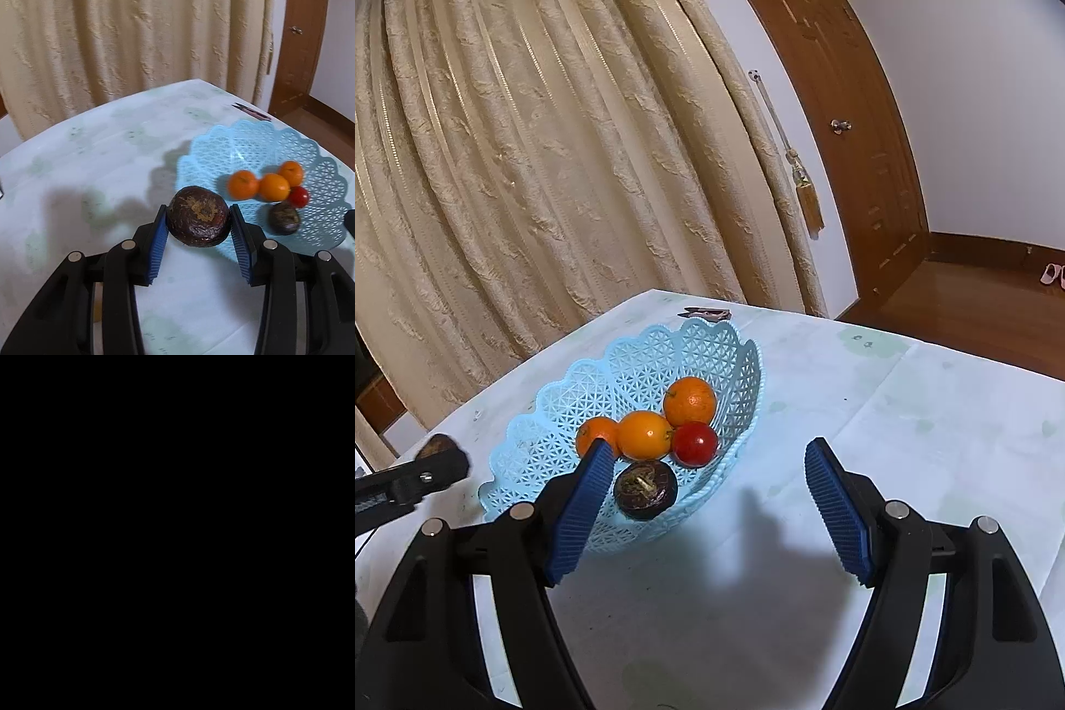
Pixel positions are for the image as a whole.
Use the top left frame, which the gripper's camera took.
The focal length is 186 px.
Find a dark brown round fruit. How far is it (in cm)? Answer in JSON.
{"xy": [198, 216], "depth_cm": 10.2}
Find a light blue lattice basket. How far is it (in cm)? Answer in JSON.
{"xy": [261, 144], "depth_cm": 27.3}
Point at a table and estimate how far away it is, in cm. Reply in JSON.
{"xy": [95, 180], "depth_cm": 25.2}
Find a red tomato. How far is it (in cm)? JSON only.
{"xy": [299, 196], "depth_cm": 20.8}
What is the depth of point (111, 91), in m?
0.521
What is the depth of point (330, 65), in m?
1.569
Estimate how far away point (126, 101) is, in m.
0.404
